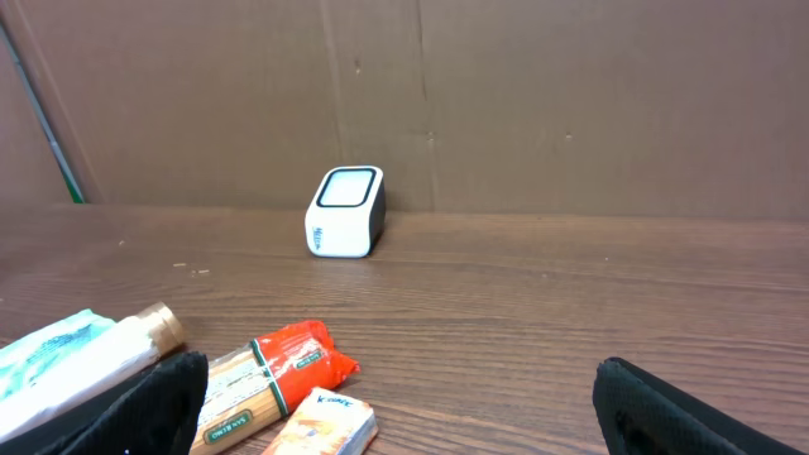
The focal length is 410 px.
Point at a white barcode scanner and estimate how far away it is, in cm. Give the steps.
Location: (346, 207)
Edges: (307, 211), (384, 211)
Size in the image = 384 - 307 = 77 px
Real size ≈ 10.6 cm
Distance from the camera = focal length × real size / size in the image = 410 × 10.6 / 77 = 56.4 cm
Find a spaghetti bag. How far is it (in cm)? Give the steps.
Location: (266, 377)
Edges: (242, 349), (279, 417)
Size in the image = √((279 - 242)² + (417 - 349)²) = 77 px
Real size ≈ 6.3 cm
Distance from the camera = focal length × real size / size in the image = 410 × 6.3 / 77 = 33.5 cm
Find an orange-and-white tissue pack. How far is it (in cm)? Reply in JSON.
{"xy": [330, 429], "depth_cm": 27.1}
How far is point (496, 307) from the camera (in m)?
0.418
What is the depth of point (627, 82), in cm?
50.2
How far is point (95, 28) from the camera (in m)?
0.733
